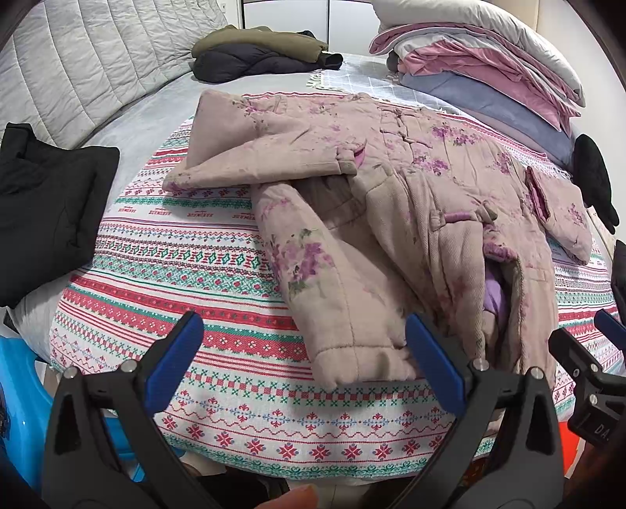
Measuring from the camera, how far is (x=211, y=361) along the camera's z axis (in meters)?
0.191

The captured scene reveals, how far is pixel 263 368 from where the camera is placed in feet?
0.624

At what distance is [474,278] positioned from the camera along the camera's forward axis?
0.143 metres

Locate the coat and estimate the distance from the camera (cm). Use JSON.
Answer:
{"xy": [391, 219], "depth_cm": 20.7}

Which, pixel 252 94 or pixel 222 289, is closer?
pixel 222 289

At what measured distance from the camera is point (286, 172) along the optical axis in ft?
0.827

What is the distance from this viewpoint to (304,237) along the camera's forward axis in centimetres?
20.5

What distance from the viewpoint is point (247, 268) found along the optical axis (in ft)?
0.809

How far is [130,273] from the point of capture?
244 mm

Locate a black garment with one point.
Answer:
(43, 204)

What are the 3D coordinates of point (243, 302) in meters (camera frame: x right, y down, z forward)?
(-0.058, 0.049, 0.225)

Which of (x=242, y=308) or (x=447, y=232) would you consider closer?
(x=447, y=232)

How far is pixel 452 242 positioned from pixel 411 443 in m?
0.178

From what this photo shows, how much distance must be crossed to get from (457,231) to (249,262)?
0.202 m

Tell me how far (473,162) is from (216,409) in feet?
1.781

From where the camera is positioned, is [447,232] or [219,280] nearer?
[447,232]

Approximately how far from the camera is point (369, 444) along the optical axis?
5.86 inches

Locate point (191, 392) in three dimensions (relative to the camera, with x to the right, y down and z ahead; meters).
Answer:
(-0.101, 0.126, 0.173)

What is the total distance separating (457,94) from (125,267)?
3.056 feet
